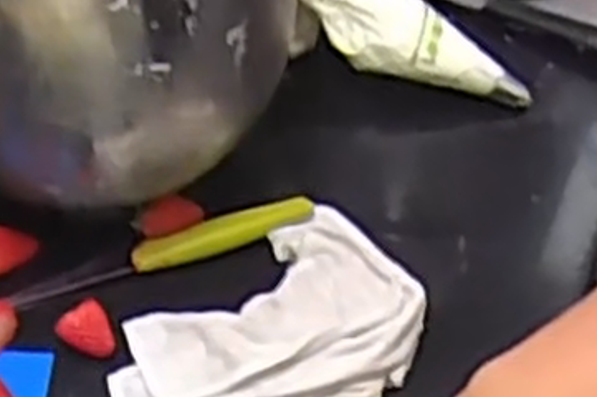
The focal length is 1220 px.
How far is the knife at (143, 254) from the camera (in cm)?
65.4
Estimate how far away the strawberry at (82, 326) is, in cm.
60.8
